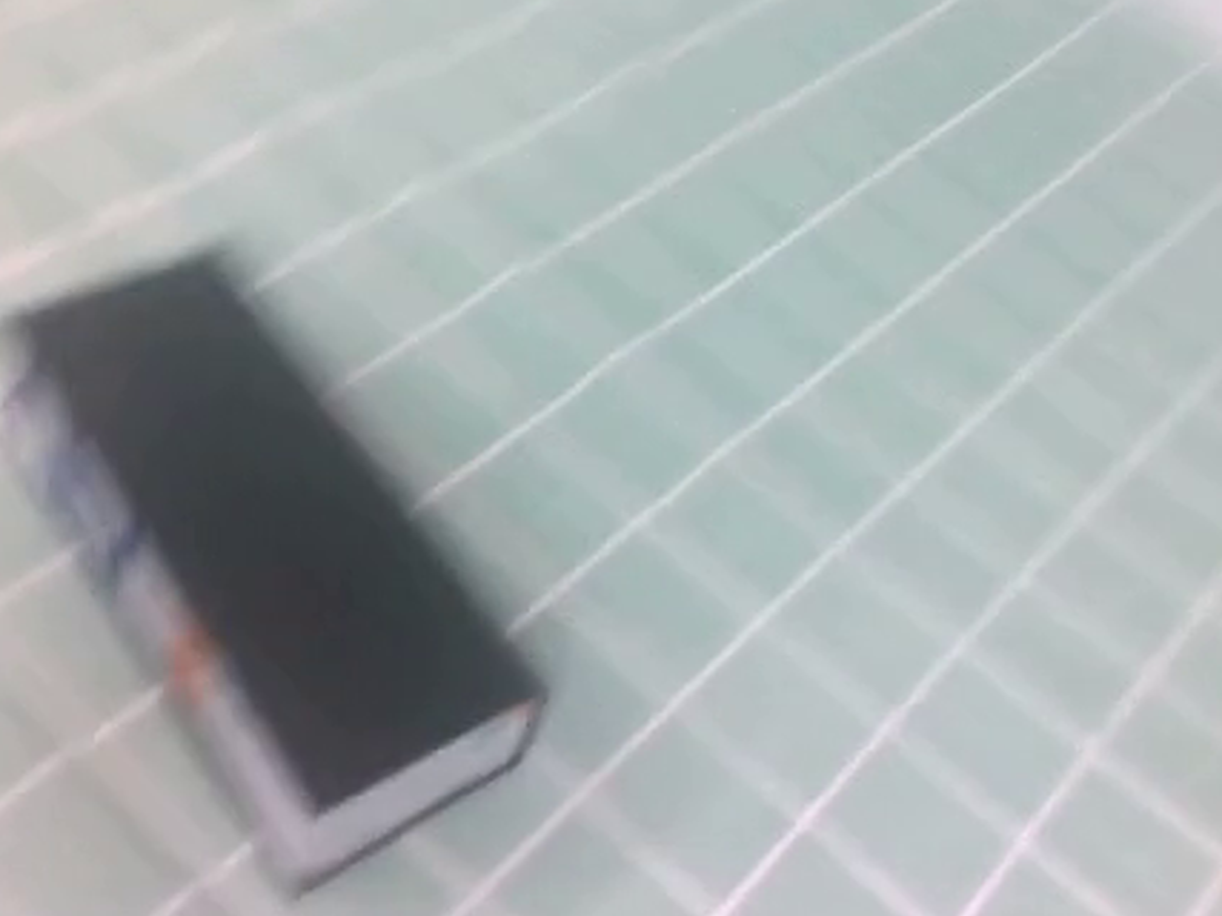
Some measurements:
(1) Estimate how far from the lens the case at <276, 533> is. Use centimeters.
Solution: 43.7 centimeters
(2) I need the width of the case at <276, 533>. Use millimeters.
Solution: 80 millimeters
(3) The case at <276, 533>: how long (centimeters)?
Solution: 17.0 centimeters
